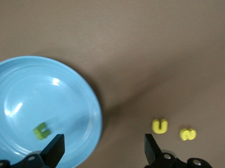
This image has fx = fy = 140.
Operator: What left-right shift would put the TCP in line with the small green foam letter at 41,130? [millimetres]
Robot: To be in line with the small green foam letter at 41,130, the fingertips should slide 109 millimetres to the left.
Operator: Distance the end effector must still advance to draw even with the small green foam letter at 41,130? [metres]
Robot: The forward distance from the fingertips along the gripper's axis to the small green foam letter at 41,130 is 0.059 metres.
